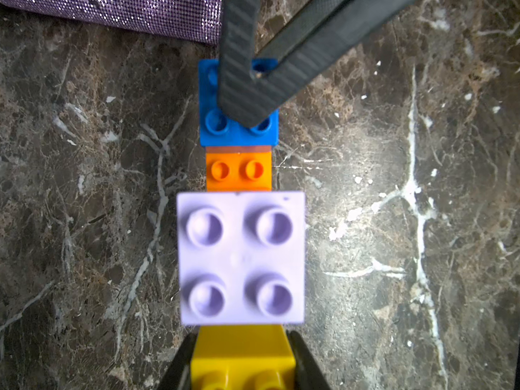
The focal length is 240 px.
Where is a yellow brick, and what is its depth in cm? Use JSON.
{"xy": [242, 359], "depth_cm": 7.0}
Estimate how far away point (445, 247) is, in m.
0.21
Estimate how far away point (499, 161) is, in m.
0.21
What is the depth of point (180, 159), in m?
0.21
